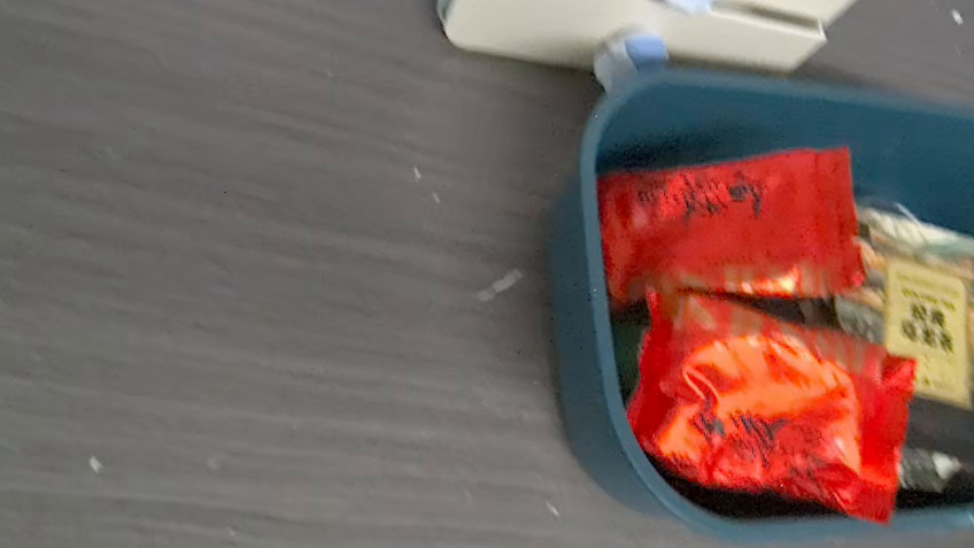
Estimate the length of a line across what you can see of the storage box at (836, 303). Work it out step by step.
Actual span ≈ 17.0 cm
Edges: (823, 84), (851, 534)
Span in the image = √((851 − 823)² + (534 − 84)²) = 451 px
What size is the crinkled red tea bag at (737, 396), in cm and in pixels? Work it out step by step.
Actual span ≈ 8.9 cm
Edges: (640, 377), (905, 431)
Span in the image = √((905 − 640)² + (431 − 377)²) = 270 px
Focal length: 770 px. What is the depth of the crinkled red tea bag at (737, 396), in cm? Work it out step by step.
Depth = focal length × actual span ÷ span in the image = 770 × 8.9 ÷ 270 = 25.4 cm
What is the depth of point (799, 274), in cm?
27.2
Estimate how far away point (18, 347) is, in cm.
25.9
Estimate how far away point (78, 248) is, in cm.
27.6
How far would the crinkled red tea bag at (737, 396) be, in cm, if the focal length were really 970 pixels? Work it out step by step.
Depth = focal length × actual span ÷ span in the image = 970 × 8.9 ÷ 270 = 32.0 cm
